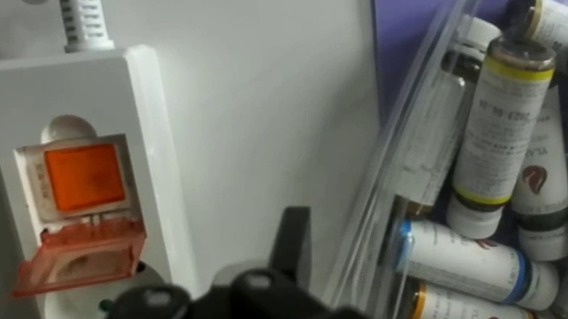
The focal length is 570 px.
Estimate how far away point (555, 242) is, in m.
0.23
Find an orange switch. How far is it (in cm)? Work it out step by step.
Location: (83, 166)
Endpoints: (51, 183), (119, 168)
Span in pixels = sqrt((119 - 51)^2 + (183 - 168)^2) = 70 px
True span ≈ 2.1 cm
Depth = focal length * true span / span in pixels = 570 * 2.1 / 70 = 17.1 cm
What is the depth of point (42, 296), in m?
0.18
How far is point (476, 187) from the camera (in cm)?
21.5
